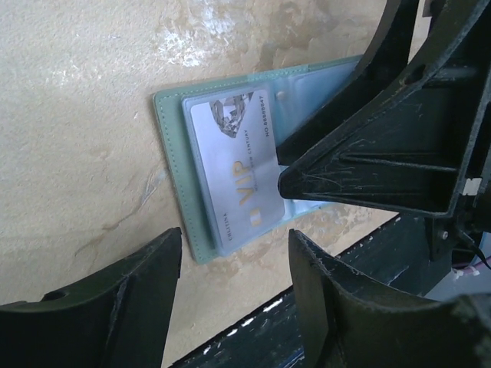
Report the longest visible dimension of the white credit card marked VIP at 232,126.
Approximately 87 millimeters
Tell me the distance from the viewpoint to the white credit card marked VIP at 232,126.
Approximately 170 millimeters
